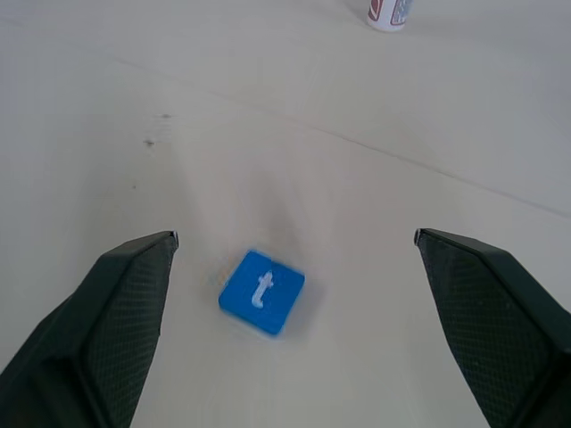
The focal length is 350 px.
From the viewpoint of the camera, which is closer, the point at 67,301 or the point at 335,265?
the point at 67,301

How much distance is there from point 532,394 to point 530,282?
20 millimetres

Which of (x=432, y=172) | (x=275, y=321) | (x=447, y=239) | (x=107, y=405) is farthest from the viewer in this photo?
(x=432, y=172)

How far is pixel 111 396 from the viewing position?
0.205 feet

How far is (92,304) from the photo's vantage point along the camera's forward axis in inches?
2.44

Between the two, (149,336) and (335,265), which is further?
(335,265)

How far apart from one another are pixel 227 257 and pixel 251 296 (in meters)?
0.033

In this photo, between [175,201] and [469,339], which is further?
[175,201]

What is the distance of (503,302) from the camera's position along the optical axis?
6.6 centimetres

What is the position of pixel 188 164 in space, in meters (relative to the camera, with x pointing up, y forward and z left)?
(0.035, 0.251, 0.066)

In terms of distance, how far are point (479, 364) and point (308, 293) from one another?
0.122 meters

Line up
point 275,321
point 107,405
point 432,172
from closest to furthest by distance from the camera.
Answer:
point 107,405, point 275,321, point 432,172

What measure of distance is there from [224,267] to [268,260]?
0.088ft

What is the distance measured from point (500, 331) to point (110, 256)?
80mm

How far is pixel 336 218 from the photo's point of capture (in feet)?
0.720

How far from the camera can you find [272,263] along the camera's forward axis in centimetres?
19.4

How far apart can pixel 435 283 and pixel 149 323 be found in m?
0.071

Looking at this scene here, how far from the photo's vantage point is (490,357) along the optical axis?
6.9 centimetres

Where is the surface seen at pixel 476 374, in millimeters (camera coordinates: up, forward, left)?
(-33, 72, -41)

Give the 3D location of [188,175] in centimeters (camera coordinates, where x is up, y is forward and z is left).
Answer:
(2.7, 24.5, 6.4)

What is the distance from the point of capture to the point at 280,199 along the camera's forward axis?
0.231 metres

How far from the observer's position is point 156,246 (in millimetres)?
87

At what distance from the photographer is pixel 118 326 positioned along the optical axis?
65 millimetres
